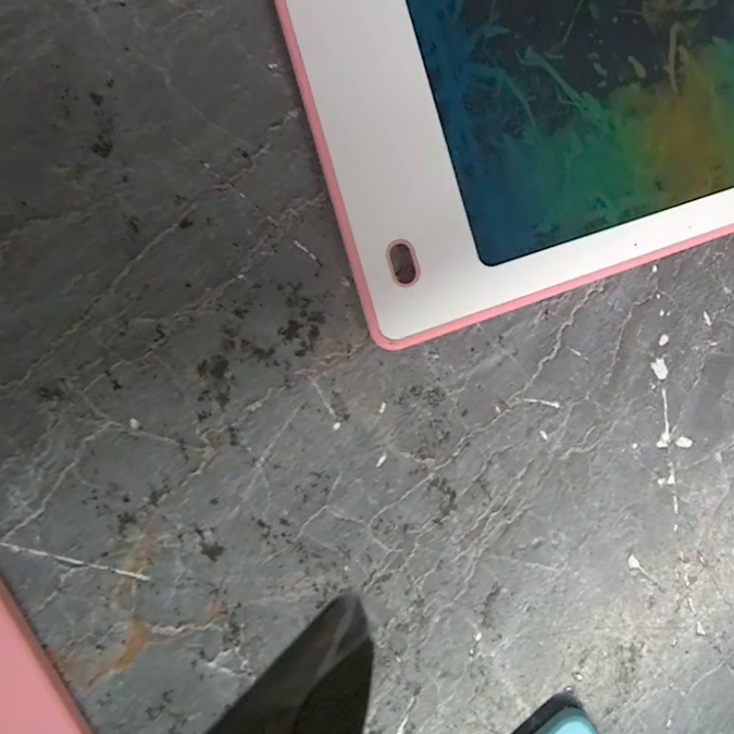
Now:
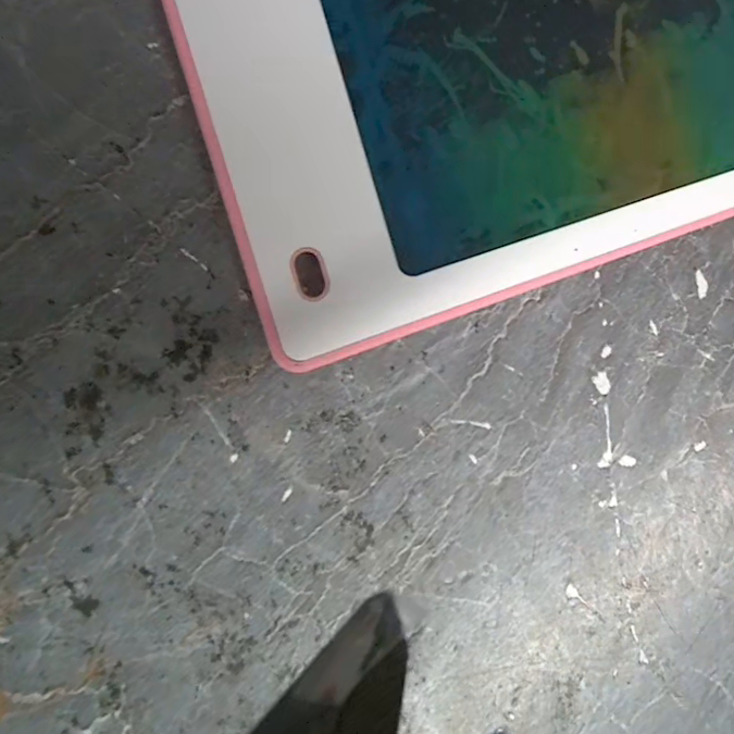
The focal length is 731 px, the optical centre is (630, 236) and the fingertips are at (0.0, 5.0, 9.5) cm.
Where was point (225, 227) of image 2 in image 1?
[332, 222]
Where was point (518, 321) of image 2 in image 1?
[583, 309]
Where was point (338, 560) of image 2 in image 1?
[425, 522]
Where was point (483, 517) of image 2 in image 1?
[552, 488]
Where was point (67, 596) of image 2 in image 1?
[198, 542]
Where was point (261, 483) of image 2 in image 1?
[359, 449]
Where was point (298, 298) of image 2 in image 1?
[393, 284]
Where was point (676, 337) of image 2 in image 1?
[728, 328]
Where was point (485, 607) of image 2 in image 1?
[555, 572]
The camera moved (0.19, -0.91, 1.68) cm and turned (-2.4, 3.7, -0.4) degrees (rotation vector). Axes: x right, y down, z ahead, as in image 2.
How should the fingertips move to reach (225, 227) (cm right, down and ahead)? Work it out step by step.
Same point in image 1: (332, 222)
Lens distortion: small
Without the rotation = (332, 222) rotated by (2.4, -3.7, 0.4) degrees = (275, 188)
Parallax in x = 275 - 225 = 50 px
Pixels from centre = 275 - 630 = -355 px
Depth = (focal length * move right - pixels from centre * move ahead) / parallax = (731 * 0.19 - (-355) * 1.68) / 50 = (138.89 - (-596.4)) / 50 = 735.29 / 50 = 14.7 cm
Right of the camera = (x - centre x) * depth / focal length = (225 - 630) * 14.7 / 731 = -8.1 cm
Down from the camera = (y - centre y) * depth / focal length = (227 - 236) * 14.7 / 731 = -0.2 cm
From the fingertips = (right, down, depth) - fingertips = (-8.1, -0.2, 14.7) - (0.0, 5.0, 9.5) = (-8.1, -5.2, 5.2) cm
Between the fingers? no
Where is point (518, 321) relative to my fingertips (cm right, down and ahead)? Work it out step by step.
Same point in image 1: (583, 309)
Lens distortion: small
Without the rotation = (583, 309) rotated by (2.4, -3.7, 0.4) degrees = (535, 278)
Parallax in y = 278 - 321 = -43 px
Pixels from centre = 278 - 236 = 42 px
Depth = (focal length * move down - pixels from centre * move ahead) / parallax = (731 * (-0.91) - 42 * 1.68) / (-43) = (-665.21 - 70.56) / (-43) = -735.77 / (-43) = 17.1 cm
Right of the camera = (x - centre x) * depth / focal length = (518 - 630) * 17.1 / 731 = -2.6 cm
Down from the camera = (y - centre y) * depth / focal length = (321 - 236) * 17.1 / 731 = 2.0 cm
From the fingertips = (right, down, depth) - fingertips = (-2.6, 2.0, 17.1) - (0.0, 5.0, 9.5) = (-2.6, -3.0, 7.6) cm
Between the fingers? no
